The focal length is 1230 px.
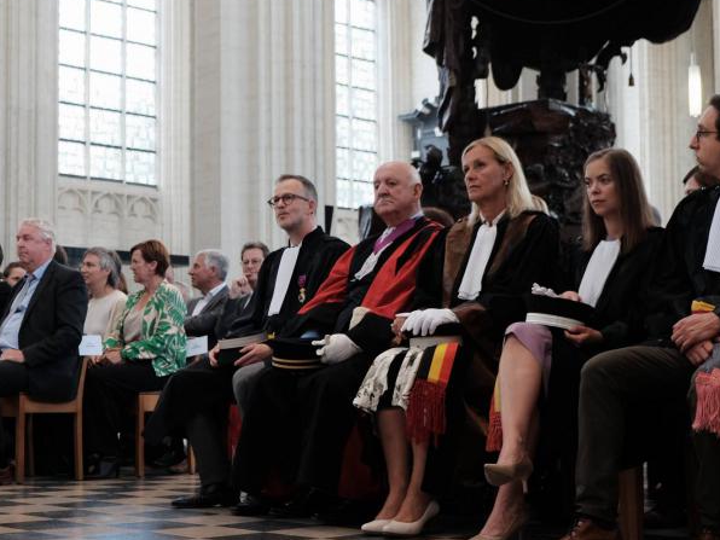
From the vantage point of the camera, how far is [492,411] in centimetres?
423

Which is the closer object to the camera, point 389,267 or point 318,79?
point 389,267

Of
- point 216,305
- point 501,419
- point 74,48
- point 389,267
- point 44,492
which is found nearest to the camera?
point 501,419

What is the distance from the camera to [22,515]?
16.6 feet

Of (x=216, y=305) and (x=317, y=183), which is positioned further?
(x=317, y=183)

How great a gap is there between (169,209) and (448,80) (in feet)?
42.6

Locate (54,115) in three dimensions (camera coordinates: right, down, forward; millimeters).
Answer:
(-4423, -2245, 17686)

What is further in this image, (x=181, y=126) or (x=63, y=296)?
(x=181, y=126)

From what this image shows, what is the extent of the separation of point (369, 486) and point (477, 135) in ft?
12.8

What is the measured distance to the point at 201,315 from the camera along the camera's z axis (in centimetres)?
843

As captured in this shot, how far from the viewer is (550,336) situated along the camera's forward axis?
4232 mm

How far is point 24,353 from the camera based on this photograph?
6.89 metres

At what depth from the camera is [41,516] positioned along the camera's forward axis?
5005 mm

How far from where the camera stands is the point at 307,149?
42.2 feet

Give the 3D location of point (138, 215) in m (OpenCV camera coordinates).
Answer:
(-3.71, -0.91, 20.46)

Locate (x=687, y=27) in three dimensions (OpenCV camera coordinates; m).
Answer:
(2.18, -1.62, 8.34)

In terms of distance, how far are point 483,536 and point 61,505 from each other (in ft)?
7.43

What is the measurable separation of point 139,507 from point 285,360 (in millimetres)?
1016

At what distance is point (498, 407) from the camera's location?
165 inches

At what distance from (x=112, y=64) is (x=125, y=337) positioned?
1378 cm

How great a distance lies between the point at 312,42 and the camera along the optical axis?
42.6 feet

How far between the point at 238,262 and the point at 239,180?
0.84 meters

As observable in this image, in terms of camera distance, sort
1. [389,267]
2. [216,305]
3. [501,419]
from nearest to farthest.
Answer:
[501,419] < [389,267] < [216,305]
